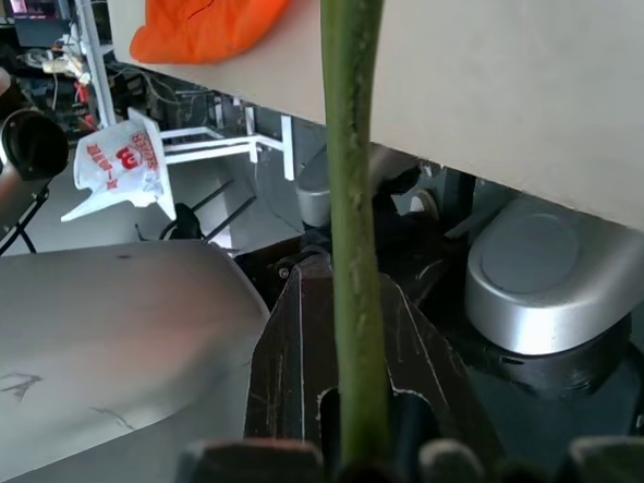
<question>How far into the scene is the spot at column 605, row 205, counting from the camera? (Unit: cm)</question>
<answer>It's 12.5 cm away.</answer>
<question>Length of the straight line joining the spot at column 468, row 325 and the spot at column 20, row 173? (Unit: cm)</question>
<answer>I get 37.0 cm.</answer>
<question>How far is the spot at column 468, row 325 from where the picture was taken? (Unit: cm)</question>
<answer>I'd estimate 29.7 cm.</answer>
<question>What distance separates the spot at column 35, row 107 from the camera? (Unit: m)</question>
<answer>About 0.349 m.</answer>
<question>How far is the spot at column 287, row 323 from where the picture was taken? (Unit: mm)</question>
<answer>Roughly 70 mm from the viewpoint.</answer>
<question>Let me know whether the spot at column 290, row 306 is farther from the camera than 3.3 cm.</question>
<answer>yes</answer>
